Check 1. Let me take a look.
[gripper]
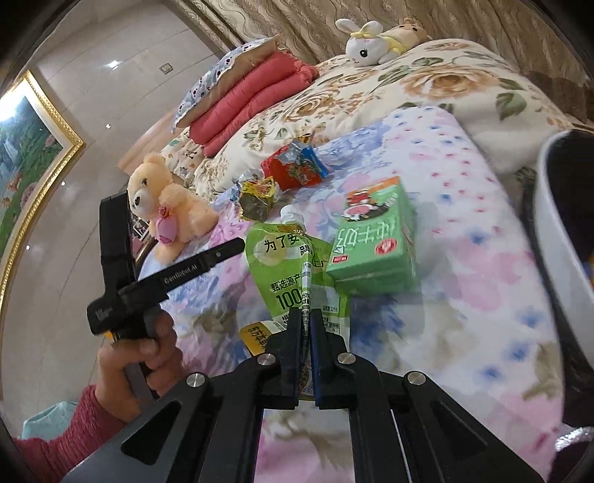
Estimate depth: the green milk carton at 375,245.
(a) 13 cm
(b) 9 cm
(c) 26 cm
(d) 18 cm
(a)
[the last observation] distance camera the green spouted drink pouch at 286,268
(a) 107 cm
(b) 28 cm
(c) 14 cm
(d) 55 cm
(c)
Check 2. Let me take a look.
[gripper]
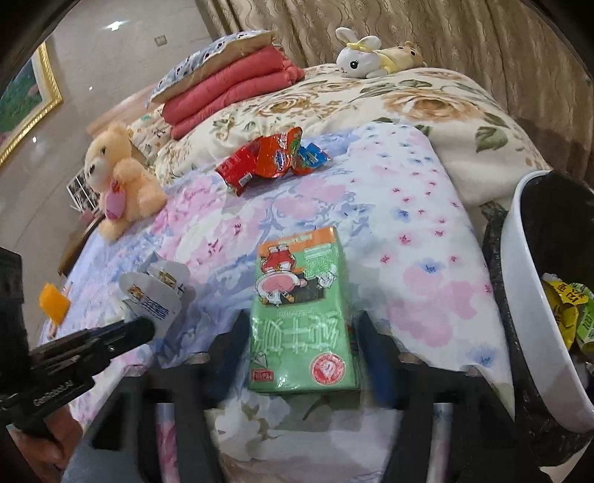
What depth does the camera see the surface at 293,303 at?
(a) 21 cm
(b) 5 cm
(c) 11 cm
(c)
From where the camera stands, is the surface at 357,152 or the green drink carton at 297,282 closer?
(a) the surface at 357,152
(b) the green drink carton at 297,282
(b)
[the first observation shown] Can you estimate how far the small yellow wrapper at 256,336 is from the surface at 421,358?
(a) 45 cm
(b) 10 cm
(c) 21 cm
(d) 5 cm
(b)
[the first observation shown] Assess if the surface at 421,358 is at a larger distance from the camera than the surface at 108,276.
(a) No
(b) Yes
(a)
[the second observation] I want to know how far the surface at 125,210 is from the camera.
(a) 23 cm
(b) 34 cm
(b)
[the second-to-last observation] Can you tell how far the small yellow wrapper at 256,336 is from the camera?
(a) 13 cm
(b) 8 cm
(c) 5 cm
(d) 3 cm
(a)
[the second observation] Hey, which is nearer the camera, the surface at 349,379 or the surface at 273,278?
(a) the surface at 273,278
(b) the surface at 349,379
(b)
